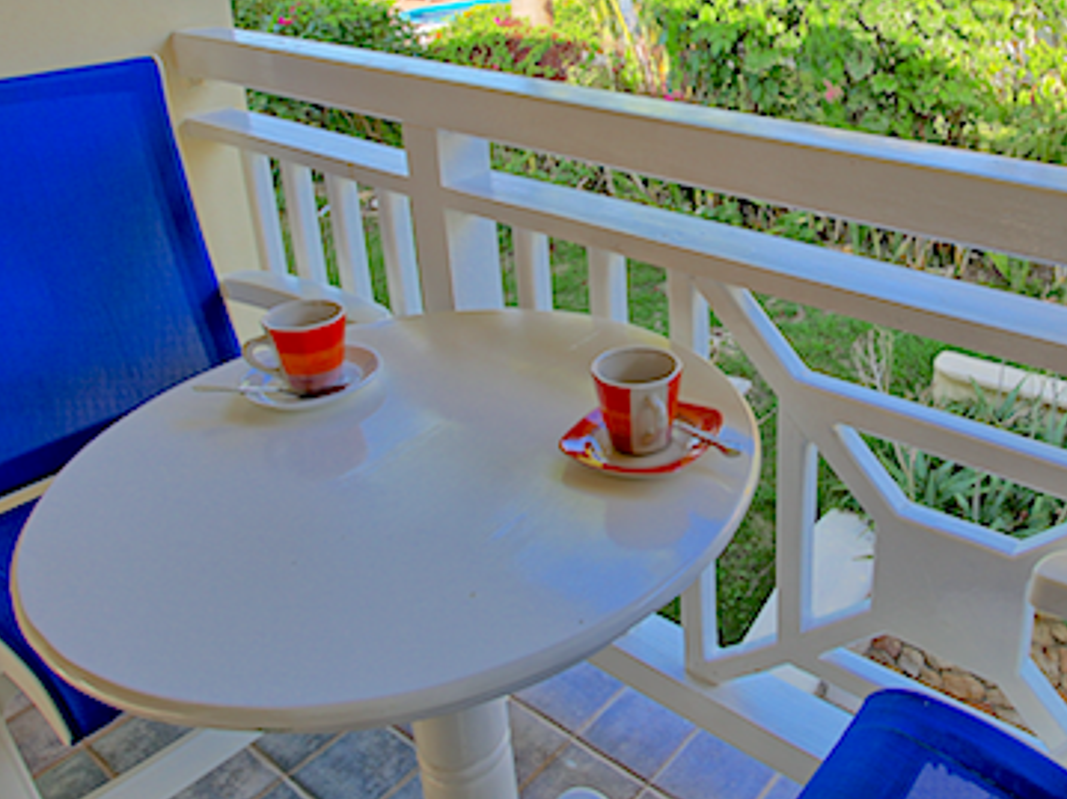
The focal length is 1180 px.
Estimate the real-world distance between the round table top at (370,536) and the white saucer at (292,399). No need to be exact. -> 24 cm.
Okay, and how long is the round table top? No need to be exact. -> 63 cm.
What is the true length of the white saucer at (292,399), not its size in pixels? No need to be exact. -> 14 cm.
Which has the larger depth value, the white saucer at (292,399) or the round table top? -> The white saucer.
